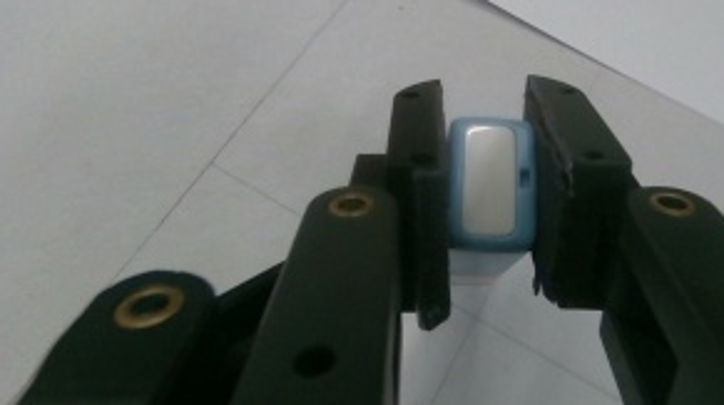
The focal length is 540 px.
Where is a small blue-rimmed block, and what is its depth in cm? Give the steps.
Location: (491, 142)
Edge pixels: (492, 120), (492, 249)
Size in the image = 249 - 120 = 129 px
Physical size ~ 2.5 cm
Depth = focal length * physical size / size in the image = 540 * 2.5 / 129 = 10.5 cm
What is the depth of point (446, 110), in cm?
17.9
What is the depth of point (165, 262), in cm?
15.0
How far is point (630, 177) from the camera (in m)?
0.085
